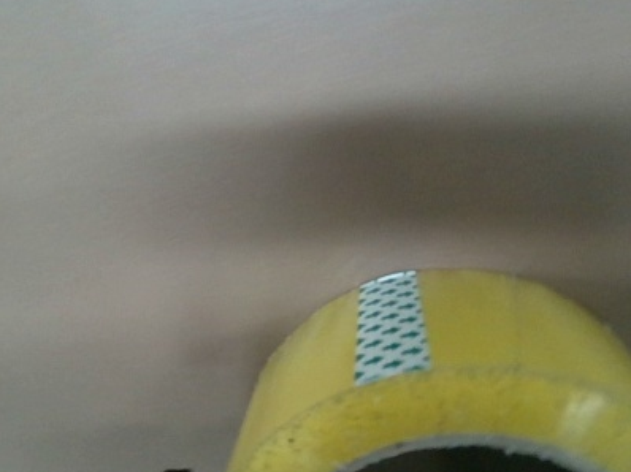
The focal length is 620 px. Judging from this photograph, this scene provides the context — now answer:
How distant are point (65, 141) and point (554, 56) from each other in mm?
116

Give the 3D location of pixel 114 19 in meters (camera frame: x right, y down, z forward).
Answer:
(-0.046, -0.050, 0.142)

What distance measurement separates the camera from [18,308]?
6.59 inches

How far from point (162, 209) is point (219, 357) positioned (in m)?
0.043

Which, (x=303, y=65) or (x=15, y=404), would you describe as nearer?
(x=303, y=65)

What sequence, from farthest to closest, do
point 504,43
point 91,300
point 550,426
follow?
point 91,300 > point 504,43 > point 550,426

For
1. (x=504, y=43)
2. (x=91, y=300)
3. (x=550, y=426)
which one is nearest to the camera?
(x=550, y=426)

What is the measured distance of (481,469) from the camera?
168mm

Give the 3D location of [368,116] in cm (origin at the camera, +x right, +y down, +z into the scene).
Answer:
(1.2, -2.7, 14.4)

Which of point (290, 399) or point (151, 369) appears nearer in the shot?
point (290, 399)

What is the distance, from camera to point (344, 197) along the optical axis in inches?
5.91

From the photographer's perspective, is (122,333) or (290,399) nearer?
(290,399)

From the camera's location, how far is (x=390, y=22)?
138mm

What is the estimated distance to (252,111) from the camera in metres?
0.146

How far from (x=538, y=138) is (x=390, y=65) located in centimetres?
3.7

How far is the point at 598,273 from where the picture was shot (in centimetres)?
15.0

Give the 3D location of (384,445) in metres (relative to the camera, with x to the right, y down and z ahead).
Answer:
(0.012, 0.038, 0.109)

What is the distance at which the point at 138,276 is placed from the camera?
6.34 inches

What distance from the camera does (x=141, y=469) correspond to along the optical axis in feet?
0.592

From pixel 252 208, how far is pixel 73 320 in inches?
2.44

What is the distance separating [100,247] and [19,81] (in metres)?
0.045

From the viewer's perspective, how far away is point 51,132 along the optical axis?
0.497 ft

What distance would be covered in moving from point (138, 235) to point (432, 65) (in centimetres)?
8.3
